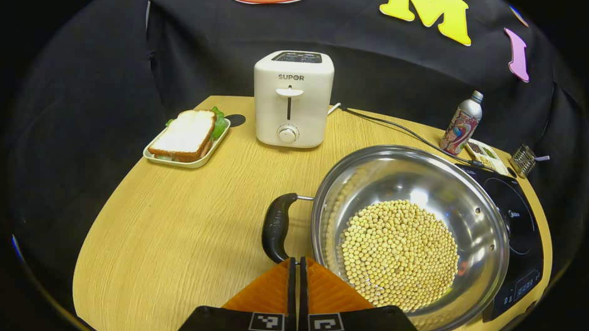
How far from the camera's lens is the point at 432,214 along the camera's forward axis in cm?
23.7

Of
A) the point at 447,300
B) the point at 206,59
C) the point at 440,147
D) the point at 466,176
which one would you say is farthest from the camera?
the point at 206,59

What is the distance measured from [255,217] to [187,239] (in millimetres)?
92

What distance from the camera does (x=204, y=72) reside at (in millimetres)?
504

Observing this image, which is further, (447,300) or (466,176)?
(466,176)

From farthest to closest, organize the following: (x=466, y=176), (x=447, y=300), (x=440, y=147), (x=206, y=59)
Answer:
(x=206, y=59)
(x=440, y=147)
(x=466, y=176)
(x=447, y=300)

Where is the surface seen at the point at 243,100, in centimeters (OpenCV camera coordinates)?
(-13.2, -19.1, 48.2)

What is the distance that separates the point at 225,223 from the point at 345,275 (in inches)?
6.11

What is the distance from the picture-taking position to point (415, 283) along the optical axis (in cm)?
16.4

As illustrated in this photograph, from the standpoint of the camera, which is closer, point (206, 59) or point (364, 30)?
point (364, 30)

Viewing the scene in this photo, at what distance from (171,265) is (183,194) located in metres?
0.116

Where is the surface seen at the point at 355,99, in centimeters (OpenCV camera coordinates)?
(18.1, -22.9, 56.0)

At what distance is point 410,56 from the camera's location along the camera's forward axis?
17.29 inches

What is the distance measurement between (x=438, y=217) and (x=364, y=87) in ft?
1.513

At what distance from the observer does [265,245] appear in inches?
5.76

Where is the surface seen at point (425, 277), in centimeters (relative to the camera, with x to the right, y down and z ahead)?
(16.0, 15.4, 16.9)

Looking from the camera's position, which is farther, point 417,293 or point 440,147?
point 440,147

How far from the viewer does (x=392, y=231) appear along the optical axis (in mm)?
222

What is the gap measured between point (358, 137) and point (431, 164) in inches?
6.94

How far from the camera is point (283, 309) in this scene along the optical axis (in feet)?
0.241

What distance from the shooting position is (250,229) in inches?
8.70

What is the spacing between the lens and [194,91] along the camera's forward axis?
0.544 meters

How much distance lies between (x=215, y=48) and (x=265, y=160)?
44.4 centimetres
